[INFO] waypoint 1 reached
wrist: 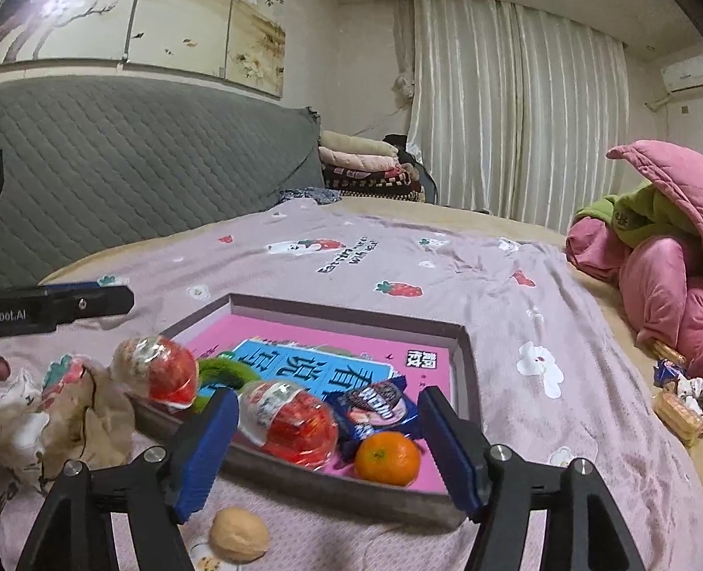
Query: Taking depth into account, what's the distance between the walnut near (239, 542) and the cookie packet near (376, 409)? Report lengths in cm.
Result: ~12.5 cm
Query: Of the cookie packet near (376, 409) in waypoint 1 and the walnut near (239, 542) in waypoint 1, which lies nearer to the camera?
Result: the walnut
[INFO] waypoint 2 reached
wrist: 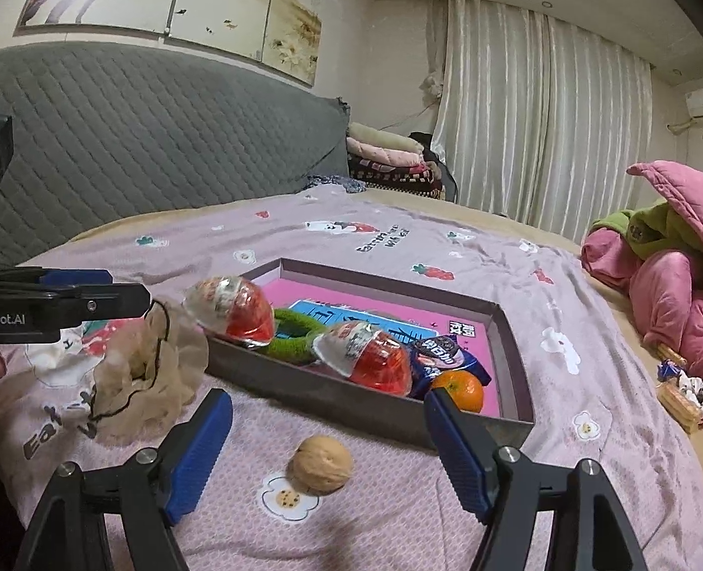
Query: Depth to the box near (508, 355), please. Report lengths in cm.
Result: ~26.4 cm
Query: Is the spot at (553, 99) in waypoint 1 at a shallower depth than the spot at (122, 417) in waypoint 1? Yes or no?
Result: no
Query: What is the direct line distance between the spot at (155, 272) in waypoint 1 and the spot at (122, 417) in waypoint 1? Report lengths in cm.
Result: ~42.7 cm
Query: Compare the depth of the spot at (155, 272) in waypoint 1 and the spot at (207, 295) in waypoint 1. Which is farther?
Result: the spot at (155, 272) in waypoint 1
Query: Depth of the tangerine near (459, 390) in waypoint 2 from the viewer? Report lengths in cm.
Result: ~17.9 cm
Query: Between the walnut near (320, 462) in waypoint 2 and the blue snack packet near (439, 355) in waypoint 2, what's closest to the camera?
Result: the walnut
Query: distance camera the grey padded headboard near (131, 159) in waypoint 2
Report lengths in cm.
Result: ~62.2 cm
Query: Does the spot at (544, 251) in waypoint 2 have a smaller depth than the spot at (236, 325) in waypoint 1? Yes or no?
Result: no
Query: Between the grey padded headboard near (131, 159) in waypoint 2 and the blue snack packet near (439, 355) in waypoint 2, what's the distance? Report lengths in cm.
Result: ~85.8 cm
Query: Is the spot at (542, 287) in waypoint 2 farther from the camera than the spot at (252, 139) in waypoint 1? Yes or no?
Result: no
